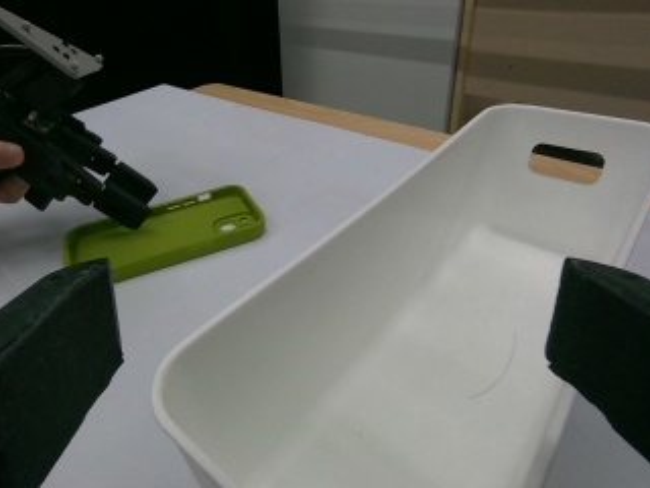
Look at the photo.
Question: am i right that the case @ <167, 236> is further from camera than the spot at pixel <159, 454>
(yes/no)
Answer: yes

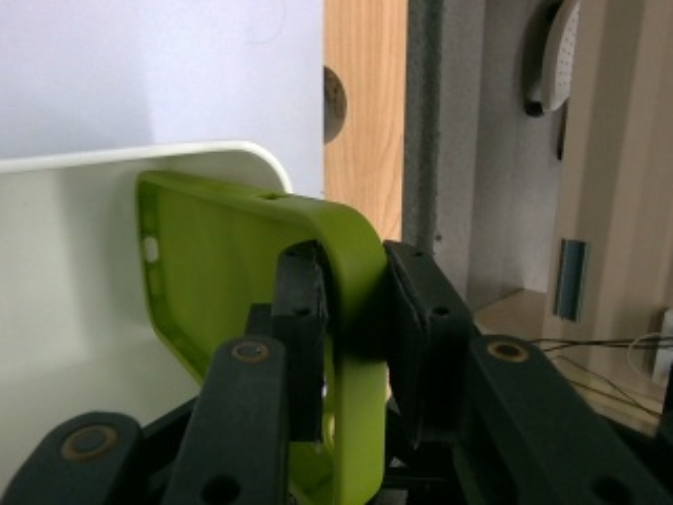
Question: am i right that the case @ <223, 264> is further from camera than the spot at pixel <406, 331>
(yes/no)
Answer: yes

